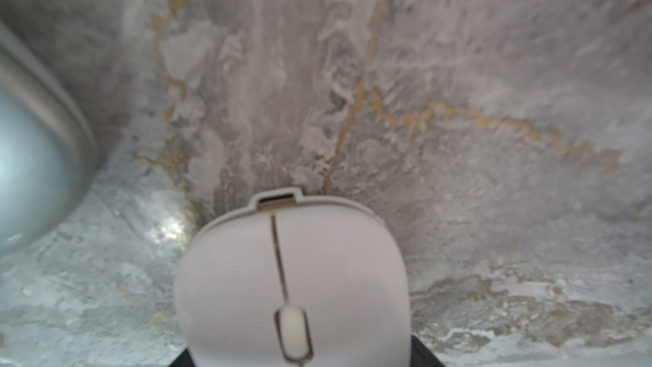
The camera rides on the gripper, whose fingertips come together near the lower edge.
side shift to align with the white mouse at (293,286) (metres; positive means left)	0.004
